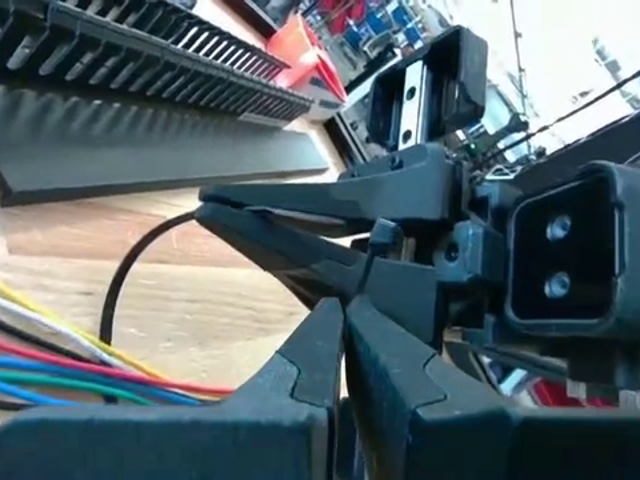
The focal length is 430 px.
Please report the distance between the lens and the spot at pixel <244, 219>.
about 5.3 inches

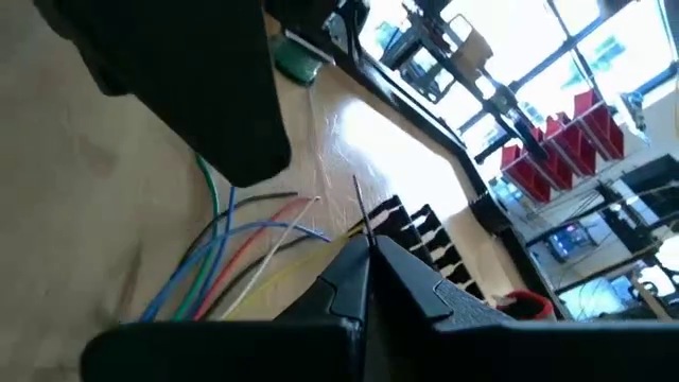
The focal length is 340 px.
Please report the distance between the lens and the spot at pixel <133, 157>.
about 6.3 inches

